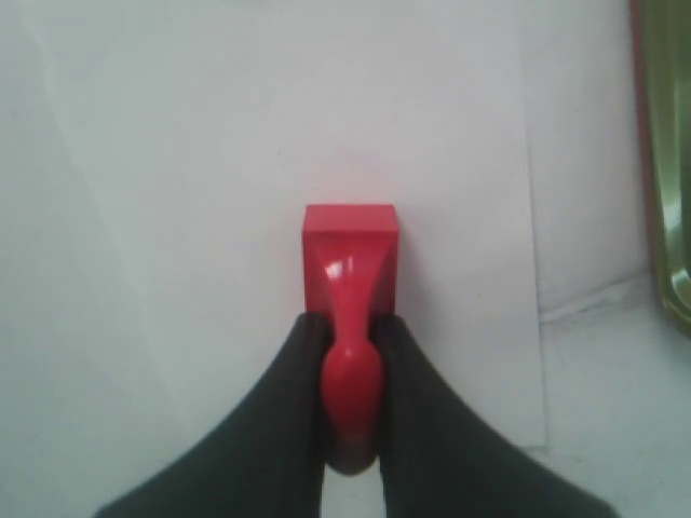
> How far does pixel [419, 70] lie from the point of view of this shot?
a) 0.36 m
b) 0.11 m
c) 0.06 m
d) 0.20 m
b
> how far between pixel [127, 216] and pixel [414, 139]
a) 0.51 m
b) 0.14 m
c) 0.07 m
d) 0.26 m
c
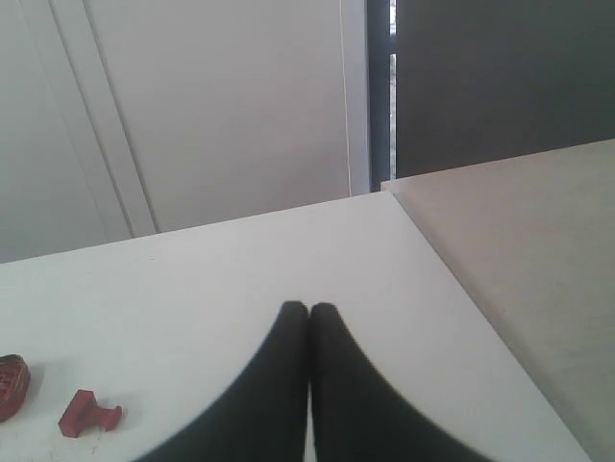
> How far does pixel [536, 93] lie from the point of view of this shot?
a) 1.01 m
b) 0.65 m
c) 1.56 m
a
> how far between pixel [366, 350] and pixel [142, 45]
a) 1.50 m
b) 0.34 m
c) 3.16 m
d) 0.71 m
d
